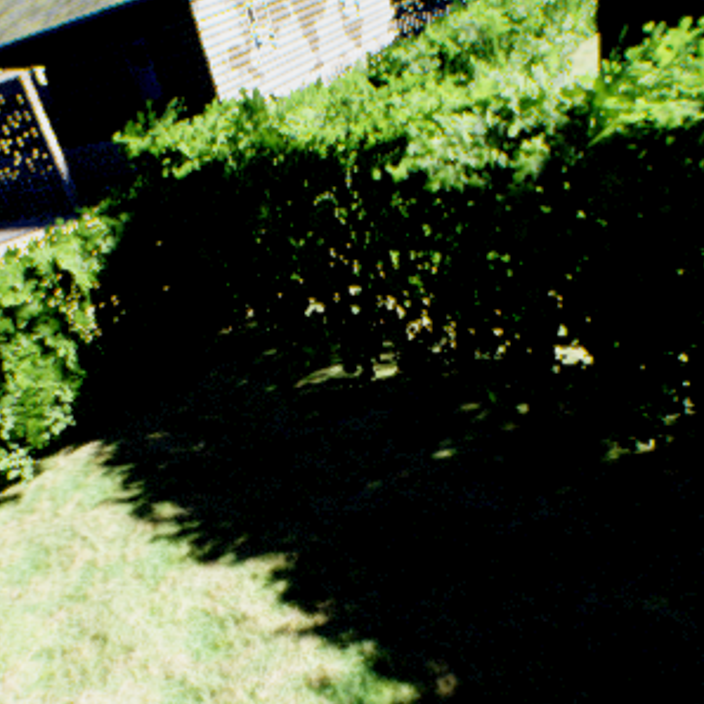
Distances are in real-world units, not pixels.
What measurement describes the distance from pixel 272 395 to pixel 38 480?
119 inches

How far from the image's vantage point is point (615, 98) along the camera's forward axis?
531 centimetres

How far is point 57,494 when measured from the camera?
833 centimetres

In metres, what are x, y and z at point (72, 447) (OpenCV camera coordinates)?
(-3.59, 1.25, 9.29)

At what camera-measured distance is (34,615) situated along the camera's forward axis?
21.3 ft

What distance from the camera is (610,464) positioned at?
21.8 feet

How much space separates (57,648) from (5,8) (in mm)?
27062

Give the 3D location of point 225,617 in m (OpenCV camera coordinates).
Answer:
(-1.06, 2.22, 5.94)

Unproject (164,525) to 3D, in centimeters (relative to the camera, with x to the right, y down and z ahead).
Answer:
(-191, 177, 731)

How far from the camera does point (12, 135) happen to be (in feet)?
91.2

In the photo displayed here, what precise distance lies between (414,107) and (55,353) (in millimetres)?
4969

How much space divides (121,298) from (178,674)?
5640 millimetres

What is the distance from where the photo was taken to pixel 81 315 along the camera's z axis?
366 inches

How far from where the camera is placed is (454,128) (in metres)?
6.32

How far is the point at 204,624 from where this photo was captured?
591 cm

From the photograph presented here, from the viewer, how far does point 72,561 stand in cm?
712

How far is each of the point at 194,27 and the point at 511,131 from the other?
18170 millimetres

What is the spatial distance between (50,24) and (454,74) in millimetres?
12608
